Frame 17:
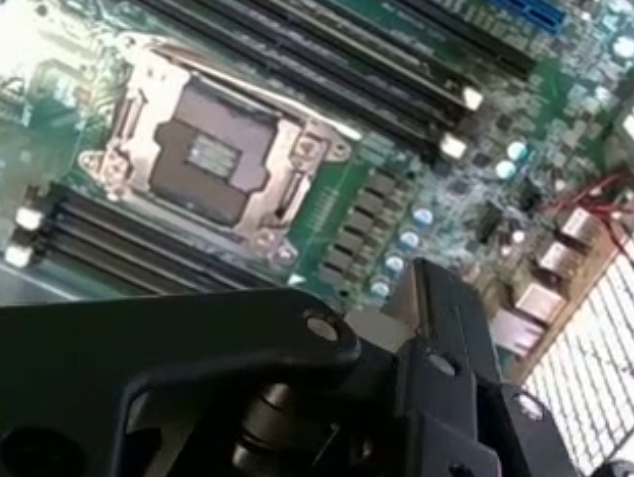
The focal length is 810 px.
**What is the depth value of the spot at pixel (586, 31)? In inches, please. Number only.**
12.6

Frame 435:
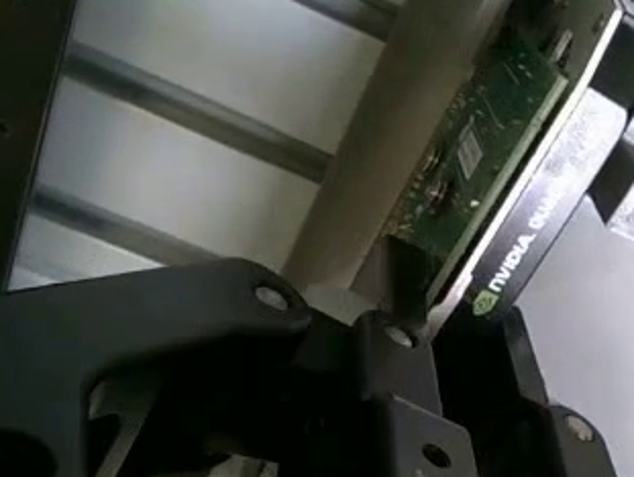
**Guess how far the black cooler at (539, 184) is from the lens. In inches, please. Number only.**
5.0

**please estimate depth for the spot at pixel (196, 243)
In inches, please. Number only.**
8.7

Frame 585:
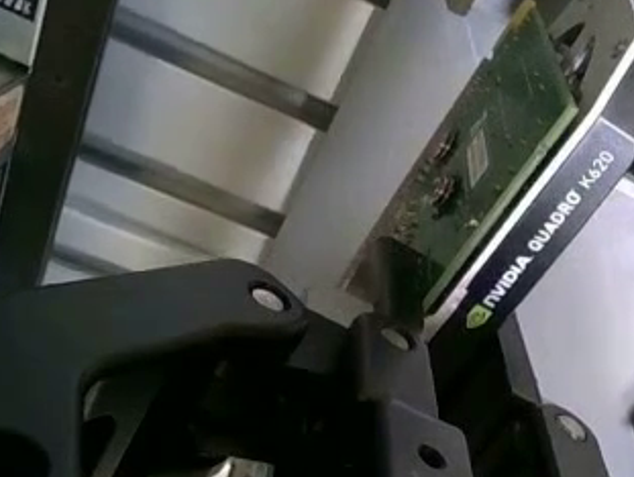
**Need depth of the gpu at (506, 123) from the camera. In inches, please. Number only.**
5.4

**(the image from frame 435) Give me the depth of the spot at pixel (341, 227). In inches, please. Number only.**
8.4

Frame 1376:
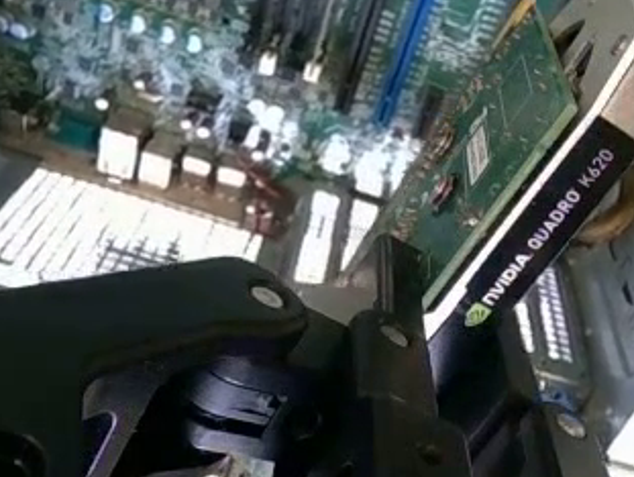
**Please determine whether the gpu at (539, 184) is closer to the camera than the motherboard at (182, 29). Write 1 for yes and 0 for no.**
1

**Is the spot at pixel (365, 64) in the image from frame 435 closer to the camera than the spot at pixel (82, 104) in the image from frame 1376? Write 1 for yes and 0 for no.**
1

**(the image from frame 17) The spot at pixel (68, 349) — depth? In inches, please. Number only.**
3.3

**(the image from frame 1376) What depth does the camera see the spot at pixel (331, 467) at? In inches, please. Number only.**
3.9

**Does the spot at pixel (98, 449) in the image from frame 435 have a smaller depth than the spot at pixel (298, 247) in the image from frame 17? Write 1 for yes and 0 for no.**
1

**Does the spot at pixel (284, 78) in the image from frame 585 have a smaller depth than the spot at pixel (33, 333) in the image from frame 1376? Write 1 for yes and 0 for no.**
0

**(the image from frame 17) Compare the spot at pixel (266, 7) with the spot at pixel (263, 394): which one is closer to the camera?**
spot at pixel (263, 394)

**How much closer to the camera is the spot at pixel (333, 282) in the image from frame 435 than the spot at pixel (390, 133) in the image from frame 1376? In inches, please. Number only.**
7.7

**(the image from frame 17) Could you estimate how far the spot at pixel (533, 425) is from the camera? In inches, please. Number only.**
4.5

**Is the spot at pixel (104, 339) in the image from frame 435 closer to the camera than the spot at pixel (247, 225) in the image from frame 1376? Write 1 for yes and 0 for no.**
1

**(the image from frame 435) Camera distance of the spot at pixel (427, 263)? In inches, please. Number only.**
5.5

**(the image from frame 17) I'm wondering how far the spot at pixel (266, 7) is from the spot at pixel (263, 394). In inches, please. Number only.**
10.0

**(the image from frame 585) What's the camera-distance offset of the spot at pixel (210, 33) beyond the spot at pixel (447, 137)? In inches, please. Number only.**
3.1

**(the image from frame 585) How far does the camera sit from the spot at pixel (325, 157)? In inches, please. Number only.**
9.8

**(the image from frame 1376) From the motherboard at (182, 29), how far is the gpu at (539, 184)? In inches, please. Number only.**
12.0

